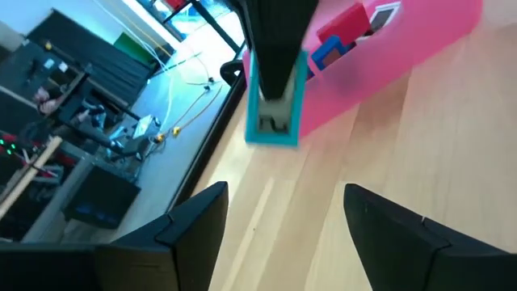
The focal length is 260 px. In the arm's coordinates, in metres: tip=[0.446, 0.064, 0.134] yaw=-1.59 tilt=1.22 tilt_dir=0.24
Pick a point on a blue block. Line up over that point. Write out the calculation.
Blue block: at (284, 140)
Spot straight below the gripper: (385, 284)
Gap right in the picture ~ -0.009 m
Gap up in the picture ~ 0.056 m
Picture right, in the arm's axes = (cos(yaw), sin(yaw)) = (cos(-1.59), sin(-1.59)) = (-0.019, -1.000)
Picture up, in the arm's axes = (-sin(yaw), cos(yaw)) = (1.000, -0.019)
Move = gap right * picture right + gap up * picture up = -0.009 * (-0.019, -1.000) + 0.056 * (1.000, -0.019) = (0.056, 0.008) m
Target = tip + move = (0.446, 0.064) + (0.056, 0.008) = (0.502, 0.072) m
Distance to move = sqrt(0.056**2 + 0.008**2) = 0.057 m
Already lined up (within 0.02 m)? 0.057 >= 0.02, so no
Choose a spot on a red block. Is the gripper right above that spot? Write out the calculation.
Red block: at (349, 25)
Spot straight below the gripper: (385, 284)
Gap right in the picture ~ 0.064 m, after correcting for the viewing angle (in raw pixels, the point is left of the landing spot)
Gap up in the picture ~ 0.271 m
Picture right, in the arm's axes = (cos(yaw), sin(yaw)) = (cos(-1.59), sin(-1.59)) = (-0.019, -1.000)
Picture up, in the arm's axes = (-sin(yaw), cos(yaw)) = (1.000, -0.019)
Move = gap right * picture right + gap up * picture up = 0.064 * (-0.019, -1.000) + 0.271 * (1.000, -0.019) = (0.270, -0.069) m
Target = tip + move = (0.446, 0.064) + (0.270, -0.069) = (0.716, -0.005) m
Distance to move = sqrt(0.270**2 + (-0.069)**2) = 0.279 m
Lined up (within 0.02 m)? 0.279 >= 0.02, so no
